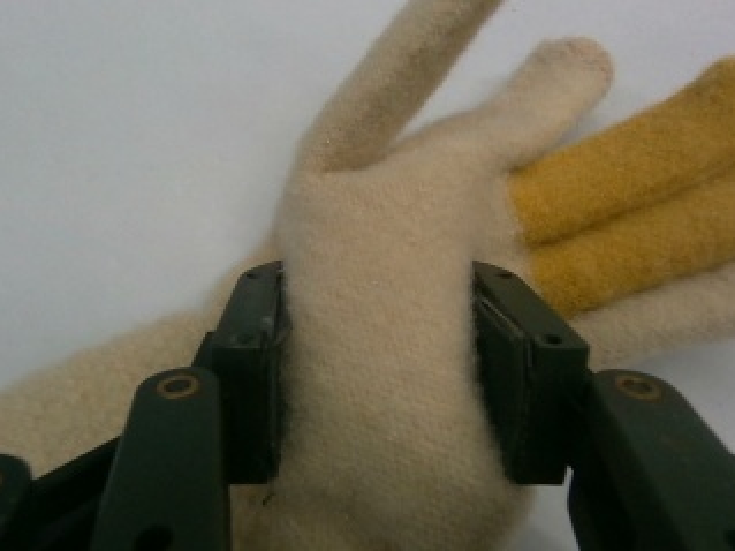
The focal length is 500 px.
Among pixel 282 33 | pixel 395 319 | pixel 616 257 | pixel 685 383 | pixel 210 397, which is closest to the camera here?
pixel 210 397

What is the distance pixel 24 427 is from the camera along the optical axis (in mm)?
86

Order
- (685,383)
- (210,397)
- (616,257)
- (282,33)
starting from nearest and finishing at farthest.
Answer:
(210,397) → (616,257) → (685,383) → (282,33)

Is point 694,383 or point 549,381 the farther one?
point 694,383

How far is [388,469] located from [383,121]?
0.211 feet

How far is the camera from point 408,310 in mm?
87

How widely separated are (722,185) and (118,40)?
179 mm

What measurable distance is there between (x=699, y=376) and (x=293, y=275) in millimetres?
118

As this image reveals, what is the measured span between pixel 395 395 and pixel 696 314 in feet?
0.216

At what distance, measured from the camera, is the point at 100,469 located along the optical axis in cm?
6.2

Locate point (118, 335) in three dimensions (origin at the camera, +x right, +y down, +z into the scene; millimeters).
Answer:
(-60, 14, 116)

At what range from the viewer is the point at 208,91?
6.00 inches

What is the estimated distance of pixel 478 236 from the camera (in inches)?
4.33

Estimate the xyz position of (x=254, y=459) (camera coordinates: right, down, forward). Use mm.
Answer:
(-17, 27, 72)

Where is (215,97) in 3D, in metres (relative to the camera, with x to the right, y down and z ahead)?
(-0.047, -0.055, 0.151)

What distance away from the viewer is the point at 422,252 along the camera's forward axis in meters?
0.094

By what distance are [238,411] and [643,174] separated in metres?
0.114

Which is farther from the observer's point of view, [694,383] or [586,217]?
[694,383]

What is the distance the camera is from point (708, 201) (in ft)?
0.412

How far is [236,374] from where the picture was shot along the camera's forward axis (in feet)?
0.233

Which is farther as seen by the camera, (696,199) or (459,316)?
(696,199)

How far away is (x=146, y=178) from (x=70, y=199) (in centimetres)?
2.1

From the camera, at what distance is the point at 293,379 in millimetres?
84
